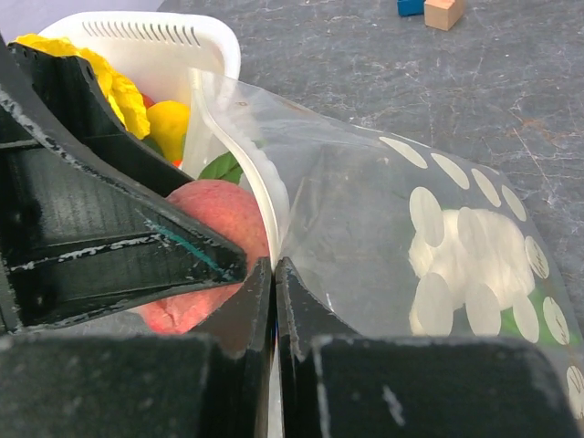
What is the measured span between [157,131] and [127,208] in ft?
0.985

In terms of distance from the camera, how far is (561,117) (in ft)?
1.172

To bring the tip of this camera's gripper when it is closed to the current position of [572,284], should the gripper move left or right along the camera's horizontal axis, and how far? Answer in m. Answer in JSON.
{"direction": "right", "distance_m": 0.214}

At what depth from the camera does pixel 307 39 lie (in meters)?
0.517

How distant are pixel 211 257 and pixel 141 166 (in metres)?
0.068

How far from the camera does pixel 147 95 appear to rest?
0.470 meters

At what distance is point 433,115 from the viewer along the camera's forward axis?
401 millimetres

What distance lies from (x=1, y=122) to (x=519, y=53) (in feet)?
1.464

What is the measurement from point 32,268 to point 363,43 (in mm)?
452

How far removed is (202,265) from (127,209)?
3.5 cm

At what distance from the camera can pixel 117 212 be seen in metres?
0.141

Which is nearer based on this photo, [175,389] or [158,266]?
[175,389]

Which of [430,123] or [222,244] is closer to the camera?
[222,244]

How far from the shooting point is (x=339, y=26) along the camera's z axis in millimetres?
508

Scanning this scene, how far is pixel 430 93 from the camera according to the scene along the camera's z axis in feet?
1.361

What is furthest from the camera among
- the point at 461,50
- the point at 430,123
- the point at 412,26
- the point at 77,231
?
the point at 412,26

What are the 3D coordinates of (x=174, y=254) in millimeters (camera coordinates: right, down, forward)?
(-45, 13, 149)

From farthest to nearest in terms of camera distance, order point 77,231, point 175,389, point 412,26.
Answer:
point 412,26 → point 77,231 → point 175,389

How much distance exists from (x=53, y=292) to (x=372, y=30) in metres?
0.468

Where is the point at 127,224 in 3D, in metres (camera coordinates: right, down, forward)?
(-0.061, 0.002, 0.143)

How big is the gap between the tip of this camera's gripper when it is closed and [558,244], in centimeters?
26.8

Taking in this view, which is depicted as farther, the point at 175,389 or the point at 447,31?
the point at 447,31

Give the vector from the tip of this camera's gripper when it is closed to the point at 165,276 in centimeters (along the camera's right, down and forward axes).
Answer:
(-4.2, 0.5, 0.1)

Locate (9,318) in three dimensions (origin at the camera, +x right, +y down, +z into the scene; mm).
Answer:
(-97, 34, 130)

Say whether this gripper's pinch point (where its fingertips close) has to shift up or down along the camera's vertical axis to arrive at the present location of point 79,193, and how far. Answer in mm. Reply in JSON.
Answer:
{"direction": "up", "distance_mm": 26}

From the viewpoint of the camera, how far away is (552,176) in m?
0.336

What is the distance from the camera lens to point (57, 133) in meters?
0.125
